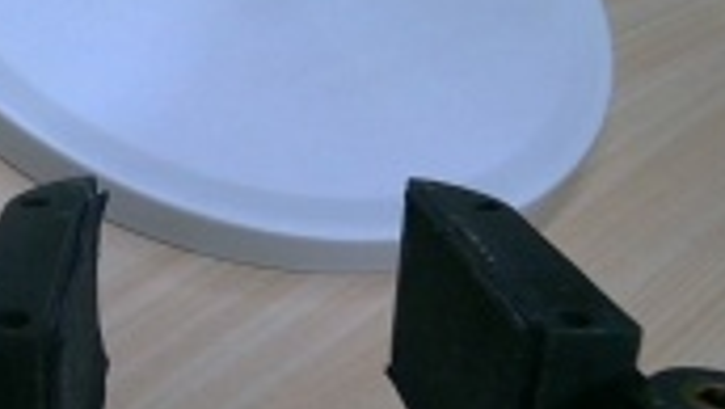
Operator: Which object, point (86, 347) or point (90, 145), has more distance to the camera?
Robot: Point (90, 145)
Operator: Pick the farther one: point (27, 347) or point (402, 326).
Robot: Point (402, 326)
Operator: Checking: how far is point (415, 377) from my camera right now (millimeters)? No need to be exact. Write numbers in words.
Robot: One hundred eight millimetres
